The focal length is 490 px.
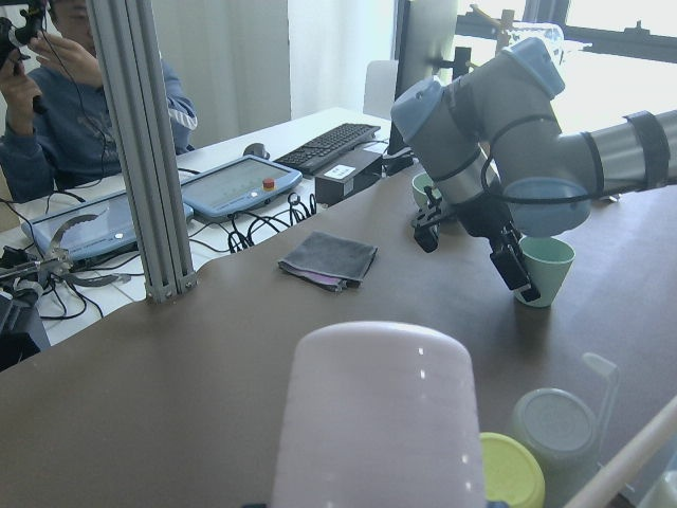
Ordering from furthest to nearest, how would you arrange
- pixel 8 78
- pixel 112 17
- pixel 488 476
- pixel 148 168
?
pixel 8 78 > pixel 148 168 > pixel 112 17 > pixel 488 476

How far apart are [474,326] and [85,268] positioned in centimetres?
74.0

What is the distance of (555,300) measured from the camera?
0.734 metres

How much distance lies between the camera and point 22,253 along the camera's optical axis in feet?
2.907

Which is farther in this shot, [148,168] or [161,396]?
[148,168]

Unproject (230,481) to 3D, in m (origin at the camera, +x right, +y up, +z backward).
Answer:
(-0.104, -0.214, -0.471)

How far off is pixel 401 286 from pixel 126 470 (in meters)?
0.441

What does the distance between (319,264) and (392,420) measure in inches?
27.55

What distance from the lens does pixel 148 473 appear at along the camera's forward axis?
0.475m

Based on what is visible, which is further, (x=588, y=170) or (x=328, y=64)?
(x=328, y=64)

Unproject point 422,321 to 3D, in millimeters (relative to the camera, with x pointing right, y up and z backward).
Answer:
(116, -90, -686)

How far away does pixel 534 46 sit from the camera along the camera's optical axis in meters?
0.512

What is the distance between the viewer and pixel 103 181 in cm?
132.7

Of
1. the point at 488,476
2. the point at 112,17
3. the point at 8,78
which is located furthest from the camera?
the point at 8,78

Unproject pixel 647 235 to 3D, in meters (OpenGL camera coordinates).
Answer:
(0.572, 0.040, -0.908)

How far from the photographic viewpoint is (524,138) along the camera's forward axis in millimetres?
509

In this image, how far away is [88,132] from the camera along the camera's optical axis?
1.319 metres

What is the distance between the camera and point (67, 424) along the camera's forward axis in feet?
1.708

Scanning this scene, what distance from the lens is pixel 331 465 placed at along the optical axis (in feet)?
0.292

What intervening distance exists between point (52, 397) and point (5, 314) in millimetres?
172

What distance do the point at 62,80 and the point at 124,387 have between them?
3.425ft

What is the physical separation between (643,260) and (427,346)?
0.886m

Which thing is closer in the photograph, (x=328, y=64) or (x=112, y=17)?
(x=112, y=17)
